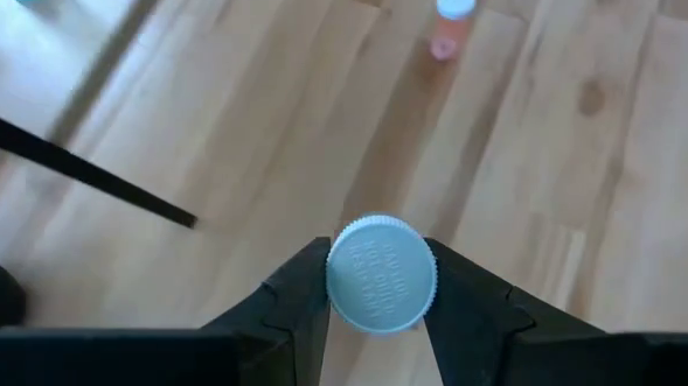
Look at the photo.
For this image, determine the depth of the pale blue cap near [380, 273]. I need it in millimeters.
=> about 86 millimetres
For this image, determine the depth of the surface at [544, 68]. I need it in millimeters.
=> about 311 millimetres
For this image, determine the depth of the surface at [220, 245]. I need it in millimeters.
=> about 298 millimetres
For this image, determine the depth of the surface at [483, 331]. I need it in millimeters.
=> about 66 millimetres
For this image, determine the depth of the surface at [366, 132]. I need it in millimeters.
=> about 312 millimetres
